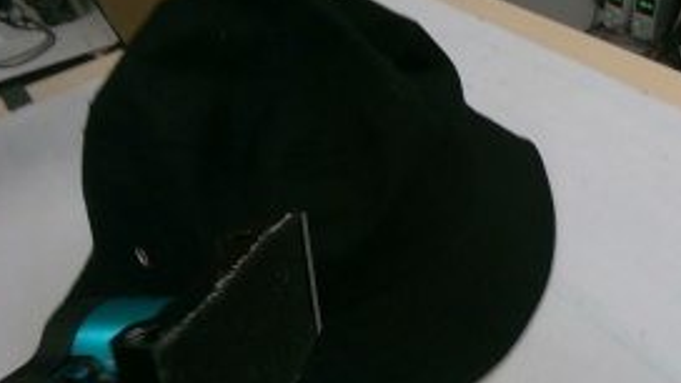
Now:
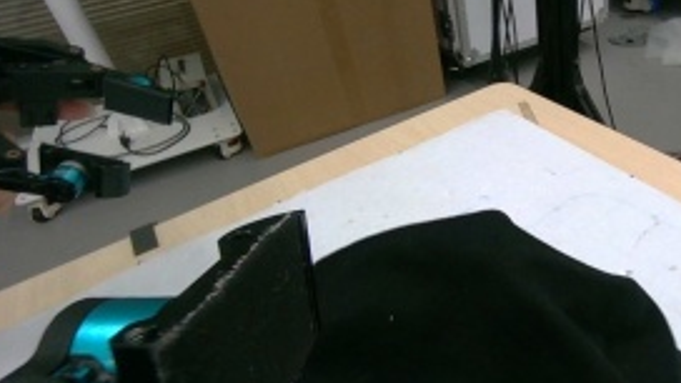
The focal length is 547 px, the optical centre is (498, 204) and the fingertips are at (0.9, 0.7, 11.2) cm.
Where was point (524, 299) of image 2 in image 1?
[319, 14]
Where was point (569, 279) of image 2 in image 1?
[359, 7]
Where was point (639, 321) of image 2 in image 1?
[425, 55]
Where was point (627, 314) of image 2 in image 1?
[412, 46]
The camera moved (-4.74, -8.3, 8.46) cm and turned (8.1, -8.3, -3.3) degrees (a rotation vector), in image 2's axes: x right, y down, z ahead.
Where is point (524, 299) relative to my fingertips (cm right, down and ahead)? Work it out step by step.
Same point in image 1: (319, 14)
Lens distortion: small
Corrected for the turn = (319, 14) rotated by (-8.1, 8.3, 3.3) degrees = (417, 95)
Disparity in y = 95 - 299 = -204 px
Pixels from centre = 95 - 204 = -109 px
Depth = (focal length * move down - pixels from centre * move ahead) / disparity = (547 * (-8.3) - (-109) * 8.46) / (-204) = (-4540.1 - (-922.14)) / (-204) = -3617.96 / (-204) = 17.7 cm
Right of the camera = (x - centre x) * depth / focal length = (524 - 498) * 17.7 / 547 = 0.8 cm
Down from the camera = (y - centre y) * depth / focal length = (299 - 204) * 17.7 / 547 = 3.1 cm
Offset = (right, down, depth) - fingertips = (0.8, 3.1, 17.7) - (0.9, 0.7, 11.2) = (-0.1, 2.4, 6.5) cm
Between the fingers? no
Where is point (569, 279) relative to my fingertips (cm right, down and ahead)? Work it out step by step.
Same point in image 1: (359, 7)
Lens distortion: small
Corrected for the turn = (359, 7) rotated by (-8.1, 8.3, 3.3) degrees = (453, 89)
Disparity in y = 89 - 279 = -190 px
Pixels from centre = 89 - 204 = -115 px
Depth = (focal length * move down - pixels from centre * move ahead) / disparity = (547 * (-8.3) - (-115) * 8.46) / (-190) = (-4540.1 - (-972.9)) / (-190) = -3567.2 / (-190) = 18.8 cm
Right of the camera = (x - centre x) * depth / focal length = (569 - 498) * 18.8 / 547 = 2.4 cm
Down from the camera = (y - centre y) * depth / focal length = (279 - 204) * 18.8 / 547 = 2.6 cm
Offset = (right, down, depth) - fingertips = (2.4, 2.6, 18.8) - (0.9, 0.7, 11.2) = (1.5, 1.9, 7.6) cm
Between the fingers? no
